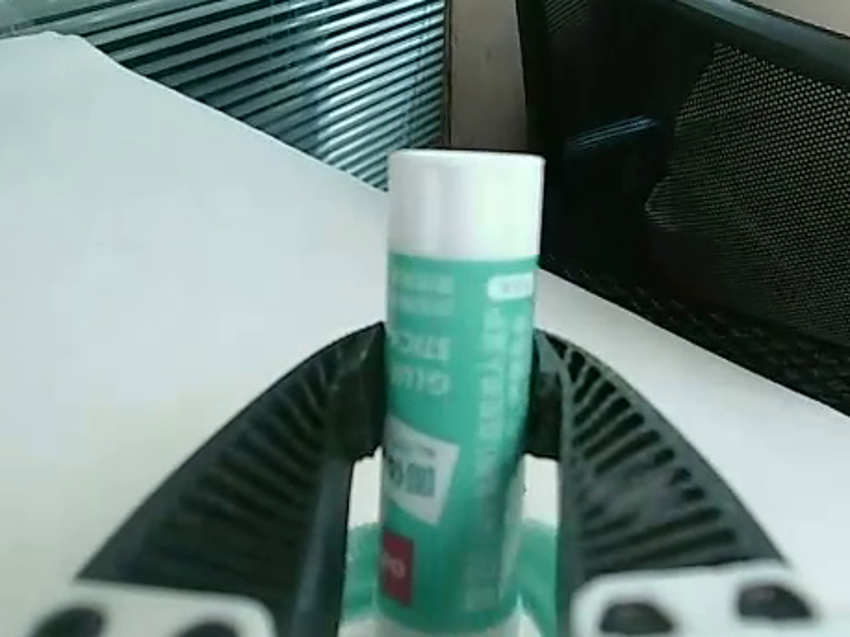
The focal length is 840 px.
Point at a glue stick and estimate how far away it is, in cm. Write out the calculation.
Pixel: (461, 262)
Edges: (387, 409), (528, 413)
Apparent size = sqrt((528 - 387)**2 + (413 - 409)**2) = 141 px
Real size ~ 2.1 cm
Distance = focal length * real size / apparent size = 840 * 2.1 / 141 = 12.5 cm
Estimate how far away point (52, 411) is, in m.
0.404
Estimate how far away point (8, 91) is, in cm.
62.7
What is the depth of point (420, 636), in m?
0.127
